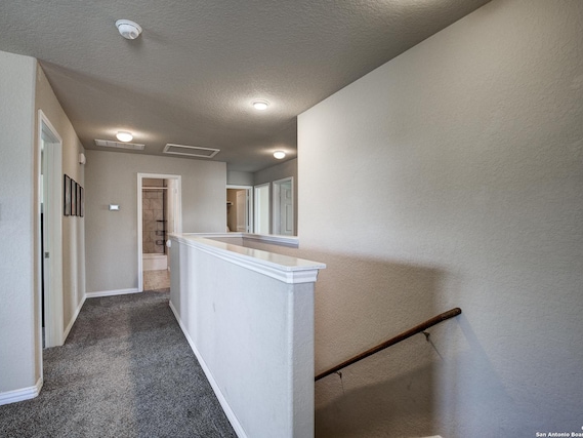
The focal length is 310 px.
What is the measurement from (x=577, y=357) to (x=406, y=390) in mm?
1021

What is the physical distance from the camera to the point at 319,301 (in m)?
2.96

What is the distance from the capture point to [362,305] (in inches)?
95.5

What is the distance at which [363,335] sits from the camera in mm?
2409

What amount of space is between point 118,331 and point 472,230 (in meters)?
3.58

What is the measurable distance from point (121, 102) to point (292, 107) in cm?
165

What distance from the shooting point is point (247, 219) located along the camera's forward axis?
297 inches

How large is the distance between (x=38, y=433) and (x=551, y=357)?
9.03ft

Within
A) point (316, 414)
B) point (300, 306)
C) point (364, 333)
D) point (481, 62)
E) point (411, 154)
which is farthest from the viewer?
point (316, 414)

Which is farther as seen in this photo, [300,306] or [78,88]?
[78,88]

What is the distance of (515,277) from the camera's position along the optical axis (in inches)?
58.0

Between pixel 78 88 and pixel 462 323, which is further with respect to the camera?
pixel 78 88

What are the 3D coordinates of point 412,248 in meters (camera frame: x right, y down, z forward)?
(0.80, 0.20, 2.00)

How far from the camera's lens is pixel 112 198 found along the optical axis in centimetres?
509

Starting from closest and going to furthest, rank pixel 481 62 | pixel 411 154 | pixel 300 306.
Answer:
pixel 300 306 < pixel 481 62 < pixel 411 154

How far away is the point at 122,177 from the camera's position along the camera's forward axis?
5161 millimetres

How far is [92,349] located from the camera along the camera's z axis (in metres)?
2.94

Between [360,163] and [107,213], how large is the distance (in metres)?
4.45

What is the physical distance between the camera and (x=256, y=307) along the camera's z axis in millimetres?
1451

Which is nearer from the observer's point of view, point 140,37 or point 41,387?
point 140,37

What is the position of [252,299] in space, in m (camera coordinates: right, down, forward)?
(-0.19, 0.39, 1.50)

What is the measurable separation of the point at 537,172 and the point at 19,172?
309cm

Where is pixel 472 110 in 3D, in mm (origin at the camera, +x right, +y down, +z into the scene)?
(1000, -597, 1664)
